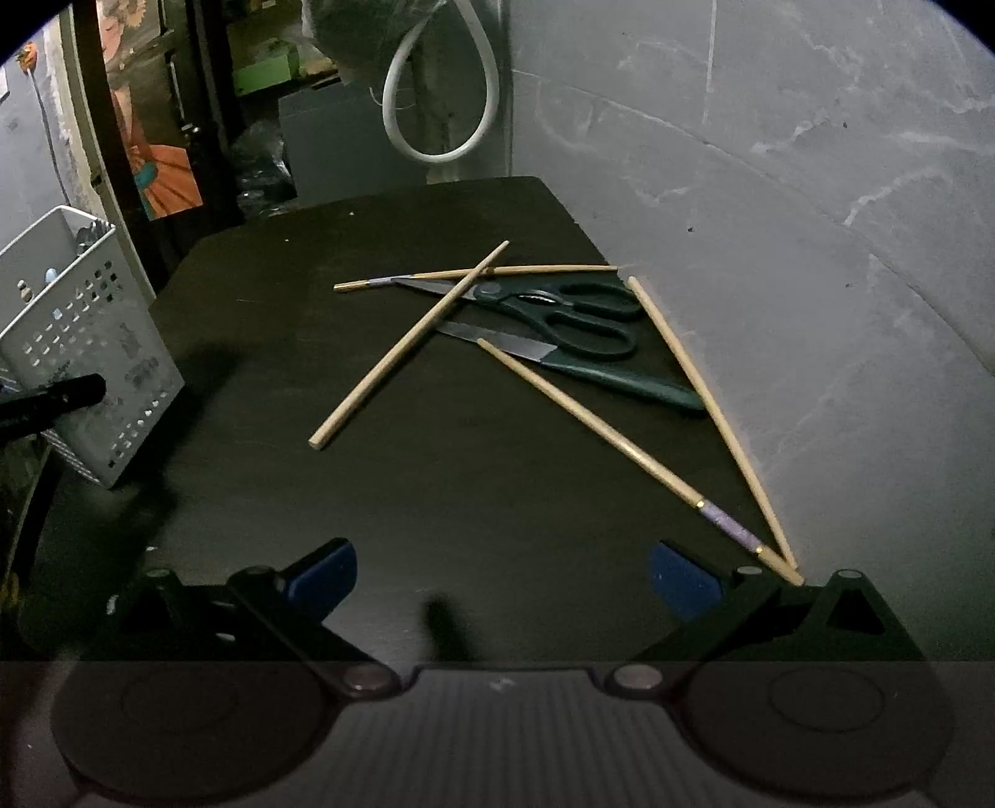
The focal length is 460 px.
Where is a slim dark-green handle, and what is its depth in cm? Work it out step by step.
Location: (620, 380)
Edge pixels: (544, 356), (703, 404)
Size in pixels = √((703 − 544)² + (404 − 356)²) = 166 px
Real size ≈ 10.3 cm
Distance from the camera = focal length × real size / size in pixels = 460 × 10.3 / 166 = 28.5 cm
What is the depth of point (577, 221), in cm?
44.0
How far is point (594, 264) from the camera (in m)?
0.375
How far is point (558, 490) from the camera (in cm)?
22.8
